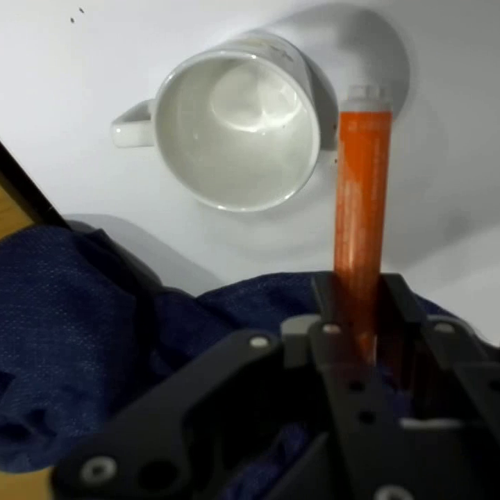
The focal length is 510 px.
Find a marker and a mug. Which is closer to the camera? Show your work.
Marker: pixel (366, 112), depth ~ 14.2 cm
Mug: pixel (227, 122), depth ~ 35.3 cm
Compare the depths: 14.2 < 35.3
Closer: marker
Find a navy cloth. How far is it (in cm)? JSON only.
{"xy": [63, 335], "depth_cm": 38.2}
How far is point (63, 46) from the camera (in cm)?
35.4
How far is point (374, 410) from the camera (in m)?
0.090
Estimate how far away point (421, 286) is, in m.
0.424
